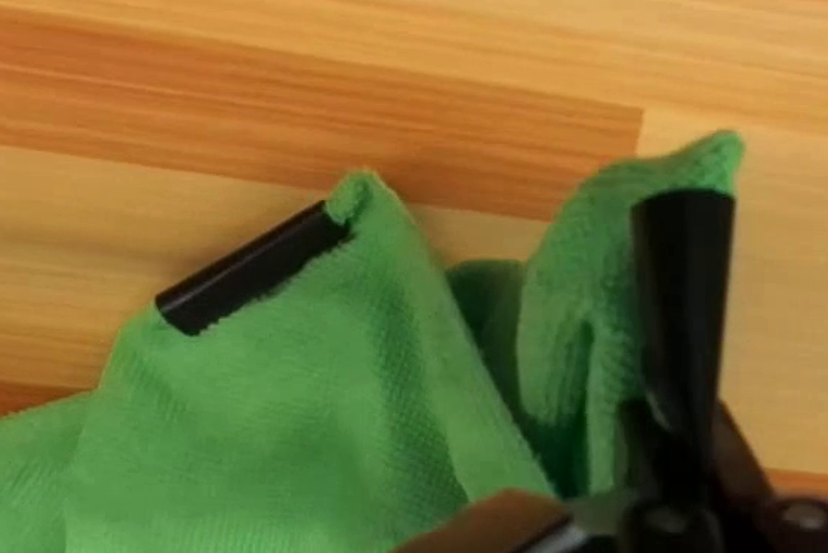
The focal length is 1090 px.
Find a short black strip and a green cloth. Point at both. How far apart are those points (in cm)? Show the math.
Short black strip: at (243, 277), depth ≈ 26.2 cm
Green cloth: at (119, 522), depth ≈ 26.8 cm
Difference in the image plane ≈ 6.8 cm
Depth difference = 26.8 - 26.2 = 0.6 cm
Total distance = √(difference in the image plane² + depth difference²) = √(6.8² + 0.6²) = 6.8 cm
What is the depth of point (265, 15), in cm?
24.4
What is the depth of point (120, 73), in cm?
24.9
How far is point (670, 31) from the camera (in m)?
0.247
